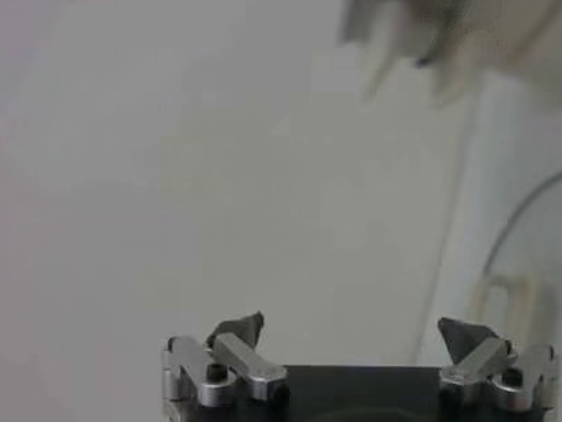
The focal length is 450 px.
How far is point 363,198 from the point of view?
64.3cm

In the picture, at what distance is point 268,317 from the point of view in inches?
25.99

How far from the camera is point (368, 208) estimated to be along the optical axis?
0.643 meters

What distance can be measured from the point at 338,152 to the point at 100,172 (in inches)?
13.50

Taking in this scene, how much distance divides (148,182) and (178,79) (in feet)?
0.498

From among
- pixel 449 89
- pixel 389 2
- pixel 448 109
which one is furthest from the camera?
pixel 448 109

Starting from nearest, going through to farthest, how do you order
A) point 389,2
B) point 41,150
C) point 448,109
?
point 389,2
point 448,109
point 41,150

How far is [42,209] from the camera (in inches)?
26.94

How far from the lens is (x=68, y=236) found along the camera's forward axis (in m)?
0.682

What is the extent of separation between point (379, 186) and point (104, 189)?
0.396 meters

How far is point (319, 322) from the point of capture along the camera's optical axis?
2.145ft

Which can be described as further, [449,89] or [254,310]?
[254,310]

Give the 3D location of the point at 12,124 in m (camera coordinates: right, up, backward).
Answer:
(-0.377, 0.122, -0.683)

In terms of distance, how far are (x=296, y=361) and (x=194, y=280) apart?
19.0 cm

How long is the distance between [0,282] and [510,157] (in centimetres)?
71.2

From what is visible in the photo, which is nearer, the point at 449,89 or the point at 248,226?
the point at 449,89

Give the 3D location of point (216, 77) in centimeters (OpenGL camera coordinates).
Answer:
(-9.0, 19.0, -65.6)

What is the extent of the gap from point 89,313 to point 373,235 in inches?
16.80

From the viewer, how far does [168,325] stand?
674 millimetres

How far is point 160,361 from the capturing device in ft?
2.221

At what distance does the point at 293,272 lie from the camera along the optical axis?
655 millimetres

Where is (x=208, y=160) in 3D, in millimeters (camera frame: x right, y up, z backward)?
(-102, 72, -660)

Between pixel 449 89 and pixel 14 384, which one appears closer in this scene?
pixel 449 89
